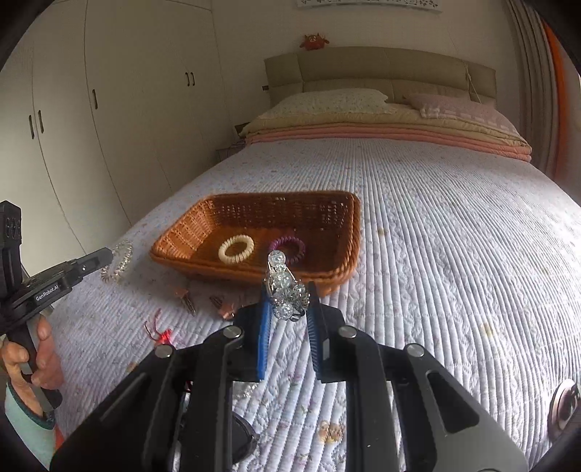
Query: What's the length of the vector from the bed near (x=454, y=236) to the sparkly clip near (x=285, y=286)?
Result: Around 0.346 meters.
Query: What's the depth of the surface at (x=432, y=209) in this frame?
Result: Maybe 0.390 meters.
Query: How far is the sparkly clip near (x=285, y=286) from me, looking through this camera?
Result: The camera is 0.116 meters from the sparkly clip near (x=285, y=286).
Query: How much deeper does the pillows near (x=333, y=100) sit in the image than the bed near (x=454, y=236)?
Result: Around 0.728 meters, I think.
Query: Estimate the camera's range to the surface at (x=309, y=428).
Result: Maybe 0.139 meters.
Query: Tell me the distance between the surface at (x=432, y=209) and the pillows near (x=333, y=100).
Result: It's about 0.944 meters.
